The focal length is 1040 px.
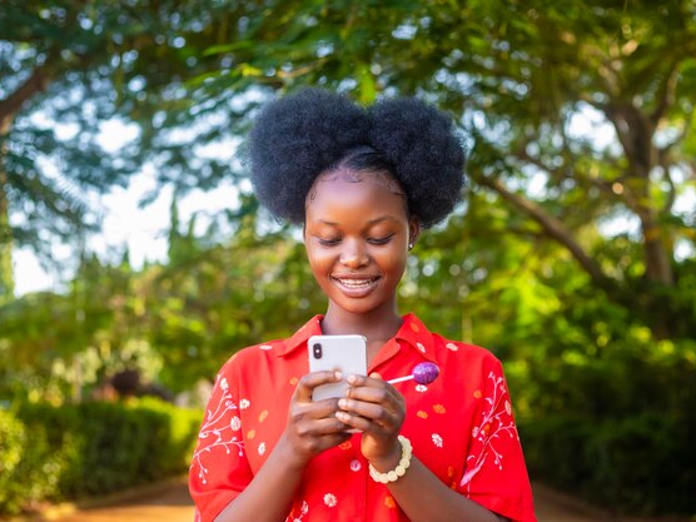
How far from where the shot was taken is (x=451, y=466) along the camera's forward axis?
2154mm

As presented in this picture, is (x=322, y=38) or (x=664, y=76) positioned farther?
(x=664, y=76)

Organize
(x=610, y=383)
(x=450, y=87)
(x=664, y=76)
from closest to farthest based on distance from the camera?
(x=450, y=87), (x=664, y=76), (x=610, y=383)

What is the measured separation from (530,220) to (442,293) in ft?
5.25

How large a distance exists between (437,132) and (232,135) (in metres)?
5.52

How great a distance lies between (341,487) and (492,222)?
31.3ft

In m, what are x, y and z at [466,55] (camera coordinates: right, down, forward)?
(0.90, -1.56, 7.93)

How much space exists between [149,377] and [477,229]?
647 inches

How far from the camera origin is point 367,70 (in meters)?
4.85

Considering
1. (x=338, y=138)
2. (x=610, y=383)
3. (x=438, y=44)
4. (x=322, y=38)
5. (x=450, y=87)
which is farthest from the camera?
(x=610, y=383)

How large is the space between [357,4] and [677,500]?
8.26 m

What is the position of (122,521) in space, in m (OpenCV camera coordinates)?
(-2.64, 3.04, 12.21)

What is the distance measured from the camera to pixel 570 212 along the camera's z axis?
12.7m

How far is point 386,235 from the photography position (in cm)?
222

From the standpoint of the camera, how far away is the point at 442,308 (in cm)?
1104

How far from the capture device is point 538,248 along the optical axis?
1240 centimetres

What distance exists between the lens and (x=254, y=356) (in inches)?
90.8

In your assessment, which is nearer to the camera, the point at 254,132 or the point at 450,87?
the point at 254,132

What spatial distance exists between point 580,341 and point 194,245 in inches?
189

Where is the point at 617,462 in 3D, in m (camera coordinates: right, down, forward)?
(3.07, 2.30, 11.84)

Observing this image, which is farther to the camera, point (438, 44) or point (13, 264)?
point (13, 264)

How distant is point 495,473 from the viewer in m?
2.16

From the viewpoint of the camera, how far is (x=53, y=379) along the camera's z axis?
1755cm
